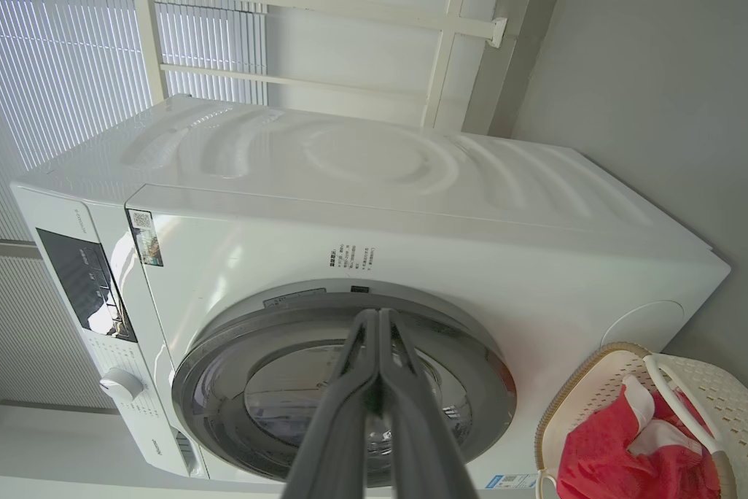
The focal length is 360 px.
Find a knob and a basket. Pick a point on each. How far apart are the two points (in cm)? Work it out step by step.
Knob: at (119, 384), depth ≈ 52.1 cm
Basket: at (725, 402), depth ≈ 35.2 cm
Offset in the image plane ≈ 73.4 cm
Depth offset = 52.1 - 35.2 = 16.9 cm
Total distance = √(offset in the image plane² + depth offset²) = √(73.4² + 16.9²) = 75.3 cm
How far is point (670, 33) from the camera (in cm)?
54.2
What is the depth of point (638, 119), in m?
0.599
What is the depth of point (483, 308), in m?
0.436
